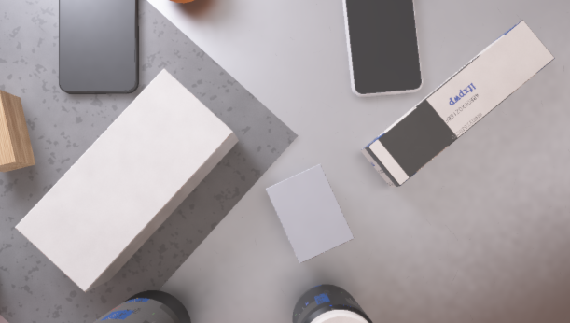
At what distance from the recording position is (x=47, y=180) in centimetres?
49.7

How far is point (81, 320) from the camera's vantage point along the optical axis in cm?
48.8

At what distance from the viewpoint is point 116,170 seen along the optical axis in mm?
433

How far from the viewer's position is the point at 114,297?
0.490 m

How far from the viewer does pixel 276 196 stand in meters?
0.432

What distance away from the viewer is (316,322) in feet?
1.238

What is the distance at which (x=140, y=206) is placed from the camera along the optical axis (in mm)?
432

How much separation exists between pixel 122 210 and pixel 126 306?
0.079 metres

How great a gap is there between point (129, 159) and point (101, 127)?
0.088m

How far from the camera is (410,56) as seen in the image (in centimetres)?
50.7

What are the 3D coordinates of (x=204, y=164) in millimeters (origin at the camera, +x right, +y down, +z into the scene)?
(-69, 3, 443)

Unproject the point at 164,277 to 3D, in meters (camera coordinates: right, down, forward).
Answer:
(-0.117, 0.113, 0.493)

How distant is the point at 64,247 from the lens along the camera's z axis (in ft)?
1.404

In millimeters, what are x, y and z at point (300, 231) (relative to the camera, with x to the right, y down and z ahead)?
(13, 59, 431)
